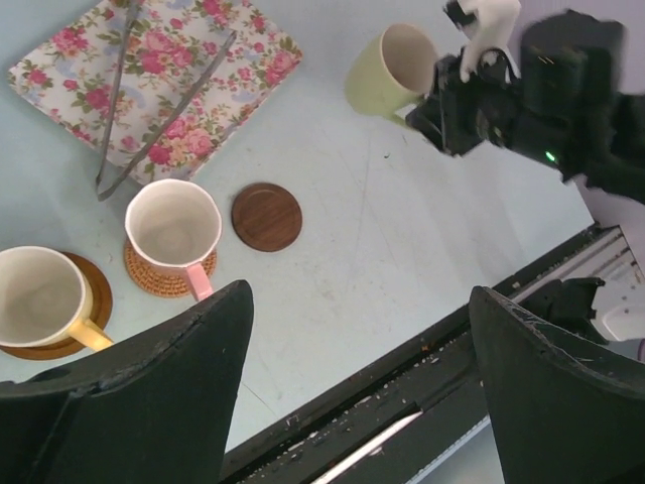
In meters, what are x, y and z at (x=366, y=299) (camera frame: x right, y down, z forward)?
(0.061, 0.078, 0.584)

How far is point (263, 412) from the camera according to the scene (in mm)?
511

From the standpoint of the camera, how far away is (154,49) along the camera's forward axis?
0.564 meters

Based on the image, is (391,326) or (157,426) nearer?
(157,426)

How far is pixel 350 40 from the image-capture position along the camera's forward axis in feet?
2.212

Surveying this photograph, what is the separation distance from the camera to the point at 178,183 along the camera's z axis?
0.420 meters

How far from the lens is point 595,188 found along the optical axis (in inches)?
13.21

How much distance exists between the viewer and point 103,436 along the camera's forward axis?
7.2 centimetres

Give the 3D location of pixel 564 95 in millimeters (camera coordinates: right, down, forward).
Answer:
(181, -110, 306)

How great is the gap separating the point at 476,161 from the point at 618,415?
0.697 meters

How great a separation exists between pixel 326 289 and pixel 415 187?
21.7 centimetres

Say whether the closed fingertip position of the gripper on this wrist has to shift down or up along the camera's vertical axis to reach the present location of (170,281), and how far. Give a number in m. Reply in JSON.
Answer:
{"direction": "down", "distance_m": 0.027}

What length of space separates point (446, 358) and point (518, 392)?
1.750ft

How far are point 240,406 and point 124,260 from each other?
0.686 ft

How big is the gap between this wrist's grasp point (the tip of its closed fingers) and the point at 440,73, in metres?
0.320

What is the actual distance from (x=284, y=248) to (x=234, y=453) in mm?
243

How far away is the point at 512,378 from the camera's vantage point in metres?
0.103

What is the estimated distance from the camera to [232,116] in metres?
0.578

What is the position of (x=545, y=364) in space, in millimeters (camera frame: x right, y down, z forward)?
(46, 25, 85)

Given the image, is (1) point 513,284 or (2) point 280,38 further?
(1) point 513,284

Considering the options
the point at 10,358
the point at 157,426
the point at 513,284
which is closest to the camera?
the point at 157,426

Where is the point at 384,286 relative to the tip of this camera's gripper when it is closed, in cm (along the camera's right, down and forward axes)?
(7.5, 4.4, 44.8)

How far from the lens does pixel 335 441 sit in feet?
1.728

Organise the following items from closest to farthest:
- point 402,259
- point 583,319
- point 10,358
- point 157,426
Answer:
1. point 157,426
2. point 10,358
3. point 583,319
4. point 402,259

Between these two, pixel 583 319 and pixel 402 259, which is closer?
pixel 583 319

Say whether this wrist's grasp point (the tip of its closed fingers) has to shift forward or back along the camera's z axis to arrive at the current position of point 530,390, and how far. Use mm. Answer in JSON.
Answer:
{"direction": "back", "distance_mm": 57}

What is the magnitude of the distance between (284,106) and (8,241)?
1.166ft
